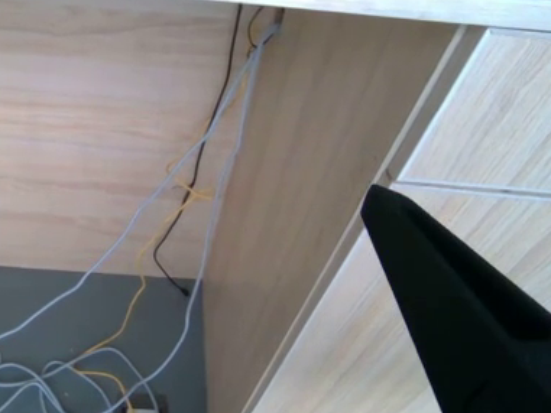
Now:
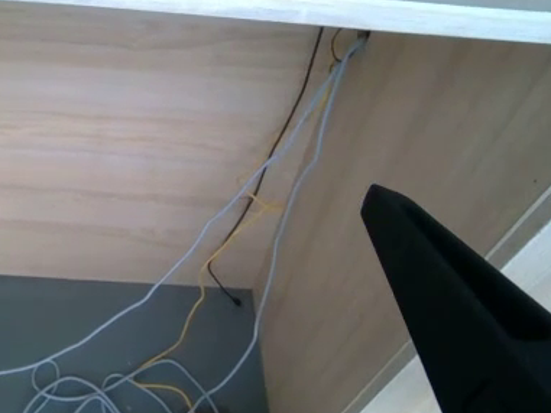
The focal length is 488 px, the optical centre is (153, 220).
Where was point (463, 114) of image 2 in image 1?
[335, 95]
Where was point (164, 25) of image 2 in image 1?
[83, 10]
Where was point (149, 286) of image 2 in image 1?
[98, 275]
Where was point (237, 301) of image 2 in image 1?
[185, 291]
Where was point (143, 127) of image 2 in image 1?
[75, 114]
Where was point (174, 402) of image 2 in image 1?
[110, 389]
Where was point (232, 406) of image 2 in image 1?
[169, 394]
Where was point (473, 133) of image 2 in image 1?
[340, 113]
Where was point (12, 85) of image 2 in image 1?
out of view
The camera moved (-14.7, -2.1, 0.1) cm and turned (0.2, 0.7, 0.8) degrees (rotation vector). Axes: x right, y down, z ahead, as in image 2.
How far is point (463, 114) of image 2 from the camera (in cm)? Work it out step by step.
In image 1: (335, 95)
Lens distortion: small
Corrected for the turn = (335, 95) rotated by (-0.2, -0.7, -0.8) degrees = (326, 95)
Shift in x = 326 - 463 = -137 px
Pixels from centre = 326 - 153 = 173 px
Depth = (focal length * move right - pixels from centre * move ahead) / shift = (488 * (-14.7) - 173 * 0.1) / (-137) = (-7173.6 - 17.3) / (-137) = -7190.9 / (-137) = 52.5 cm
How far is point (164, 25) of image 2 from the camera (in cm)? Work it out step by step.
In image 1: (83, 10)
Lens distortion: small
Corrected for the turn = (83, 10) rotated by (-0.2, -0.7, -0.8) degrees = (74, 13)
Shift in x = 74 - 164 = -90 px
Pixels from centre = 74 - 153 = -79 px
Depth = (focal length * move right - pixels from centre * move ahead) / shift = (488 * (-14.7) - (-79) * 0.1) / (-90) = (-7173.6 - (-7.9)) / (-90) = -7165.7 / (-90) = 79.6 cm
